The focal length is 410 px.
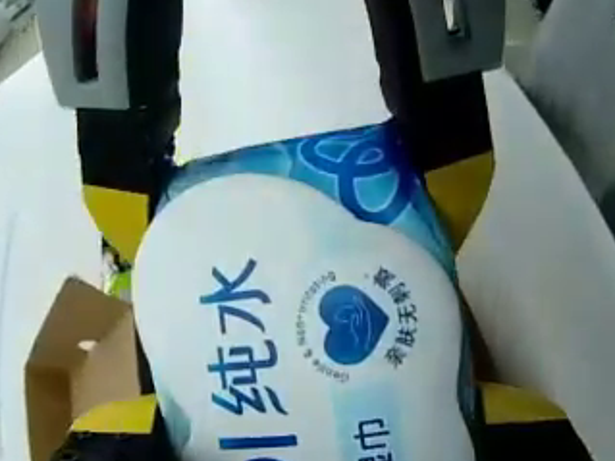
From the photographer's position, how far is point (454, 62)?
82mm

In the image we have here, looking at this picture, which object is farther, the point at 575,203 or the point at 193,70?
the point at 193,70

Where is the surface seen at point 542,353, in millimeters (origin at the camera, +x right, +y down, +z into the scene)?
(141, 75, 209)

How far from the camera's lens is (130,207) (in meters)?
0.105

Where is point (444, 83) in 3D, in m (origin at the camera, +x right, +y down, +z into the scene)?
(0.032, -0.034, 0.087)

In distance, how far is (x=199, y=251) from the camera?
9.4 cm

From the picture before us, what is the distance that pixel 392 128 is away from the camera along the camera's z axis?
0.343 ft

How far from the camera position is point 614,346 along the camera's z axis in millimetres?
194

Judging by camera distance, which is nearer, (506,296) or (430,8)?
(430,8)

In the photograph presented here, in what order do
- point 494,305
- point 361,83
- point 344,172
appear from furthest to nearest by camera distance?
point 361,83
point 494,305
point 344,172

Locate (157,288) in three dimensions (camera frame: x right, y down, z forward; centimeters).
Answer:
(-3.6, 1.4, 9.3)

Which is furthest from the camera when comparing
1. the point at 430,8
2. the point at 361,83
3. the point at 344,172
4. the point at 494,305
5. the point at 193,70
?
the point at 193,70

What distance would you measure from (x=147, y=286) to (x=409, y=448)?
0.233ft

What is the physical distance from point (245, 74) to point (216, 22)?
13.3cm

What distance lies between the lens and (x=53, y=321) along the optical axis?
0.208 m

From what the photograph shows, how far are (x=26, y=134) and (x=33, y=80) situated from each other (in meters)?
0.175

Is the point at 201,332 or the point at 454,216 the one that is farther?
the point at 454,216

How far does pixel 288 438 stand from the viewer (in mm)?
80

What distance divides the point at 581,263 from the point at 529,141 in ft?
0.327

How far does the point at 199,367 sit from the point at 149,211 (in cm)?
4.5

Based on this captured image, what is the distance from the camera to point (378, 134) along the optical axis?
10.5cm

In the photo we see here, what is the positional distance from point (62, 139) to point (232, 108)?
0.258 meters

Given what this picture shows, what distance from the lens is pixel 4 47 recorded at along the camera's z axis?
3114mm
